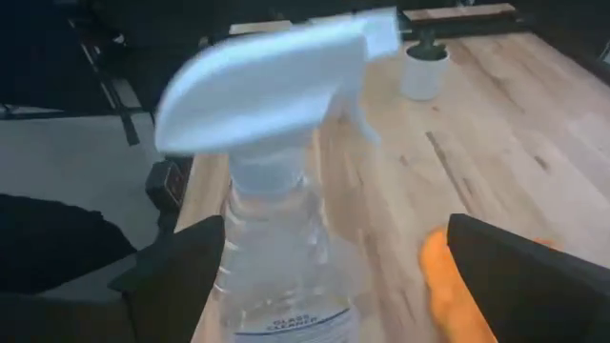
Should you shift left or right to be lined up with the orange microfiber cloth at (458, 317)?
A: left
B: right
Answer: B
How far sideways must you move the gripper to be aligned with the bottle at (257, 90)?
A: 2.8 cm to the left
B: 2.8 cm to the right
Answer: A
From what the wrist cam shows, up or down to be dead-on the bottle at (257, 90)?
A: down
B: up
Answer: B
How far ahead, along the approach direction, is the orange microfiber cloth at (458, 317) from the gripper fingers?
A: 1.7 cm
B: 6.2 cm
C: 3.2 cm
D: 11.7 cm
Answer: D
If the hand keeps moving straight where it points, how far until the fingertips are level with the bottle at (257, 90)? [cm]
Answer: 1.7 cm
